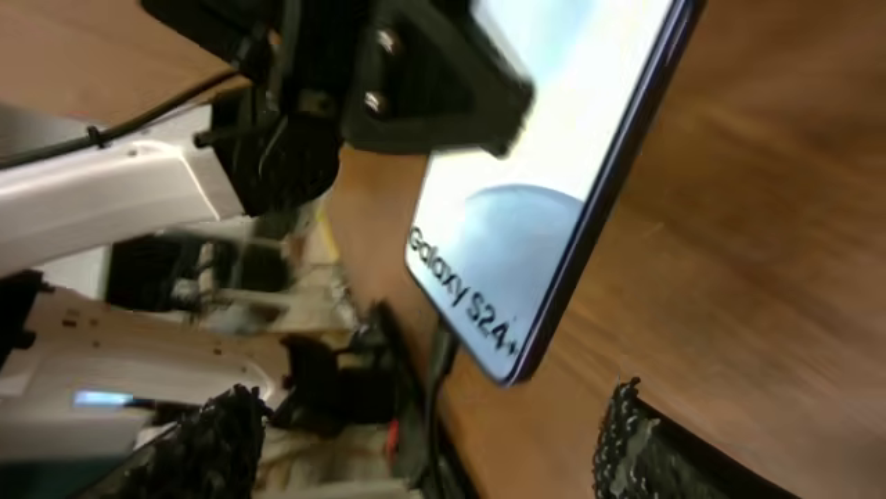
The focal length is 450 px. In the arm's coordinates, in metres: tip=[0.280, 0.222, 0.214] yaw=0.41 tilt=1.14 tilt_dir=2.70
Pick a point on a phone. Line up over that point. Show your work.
Phone: pixel (533, 236)
Going straight down, the gripper lands at: (823, 405)
Offset right in the picture ≈ 0.008 m (as if seen from straight overhead; perspective puts the point's pixel left of the landing spot)
Offset up in the picture ≈ 0.043 m
Picture right, in the arm's axes = (cos(yaw), sin(yaw)) = (cos(0.41), sin(0.41)) = (0.917, 0.399)
Picture up, in the arm's axes = (-sin(yaw), cos(yaw)) = (-0.399, 0.917)
Move = offset right × picture right + offset up × picture up = 0.008 × (0.917, 0.399) + 0.043 × (-0.399, 0.917) = (-0.010, 0.043) m
Goal = tip + move = (0.280, 0.222) + (-0.010, 0.043) = (0.270, 0.265) m
Distance to move = √((-0.010)² + 0.043²) = 0.044 m
Lined up before the move (within 0.02 m)? 0.044 ≥ 0.02, so no
